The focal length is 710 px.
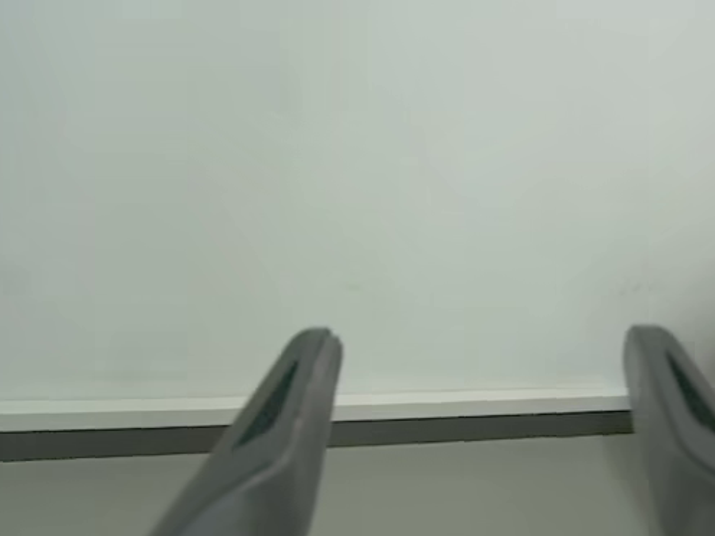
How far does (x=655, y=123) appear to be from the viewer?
0.593 m

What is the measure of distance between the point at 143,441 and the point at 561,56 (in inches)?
20.78

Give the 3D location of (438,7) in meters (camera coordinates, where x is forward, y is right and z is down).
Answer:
(0.522, 0.061, -0.193)

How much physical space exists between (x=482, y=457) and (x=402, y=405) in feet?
0.392

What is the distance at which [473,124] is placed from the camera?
0.577 metres

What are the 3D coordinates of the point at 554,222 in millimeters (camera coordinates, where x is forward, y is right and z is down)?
(638, 183, -43)

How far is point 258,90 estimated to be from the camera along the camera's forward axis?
1.784ft

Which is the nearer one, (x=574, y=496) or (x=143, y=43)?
(x=143, y=43)

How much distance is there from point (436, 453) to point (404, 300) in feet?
0.672

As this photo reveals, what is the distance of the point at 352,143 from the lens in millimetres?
575

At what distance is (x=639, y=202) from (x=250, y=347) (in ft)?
1.282

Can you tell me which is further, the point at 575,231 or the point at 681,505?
the point at 575,231

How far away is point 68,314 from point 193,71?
243mm

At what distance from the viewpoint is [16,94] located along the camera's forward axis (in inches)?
20.77

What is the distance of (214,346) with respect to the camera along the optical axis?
670mm

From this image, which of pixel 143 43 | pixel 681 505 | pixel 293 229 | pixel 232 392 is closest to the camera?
pixel 681 505

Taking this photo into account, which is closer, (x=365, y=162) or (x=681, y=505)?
(x=681, y=505)

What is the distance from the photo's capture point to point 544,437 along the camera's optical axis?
2.611 feet

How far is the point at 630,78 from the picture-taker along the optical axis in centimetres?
56.8

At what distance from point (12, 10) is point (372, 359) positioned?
40.9 cm

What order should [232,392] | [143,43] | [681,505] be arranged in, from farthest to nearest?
1. [232,392]
2. [143,43]
3. [681,505]

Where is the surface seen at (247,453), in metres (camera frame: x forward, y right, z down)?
(0.085, -0.013, 0.022)

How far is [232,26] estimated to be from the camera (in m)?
0.516
